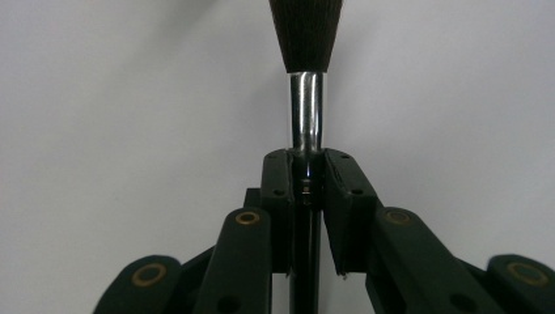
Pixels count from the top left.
1. Tell me the actual length of the silver ferrule.
Roughly 0.024 m at its longest.
2. Compute the depth of the silver ferrule in camera coordinates.
Roughly 0.084 m from the viewpoint.
3. I'd like the distance from the camera to the makeup brush at x=305, y=17.
Maybe 0.080 m.
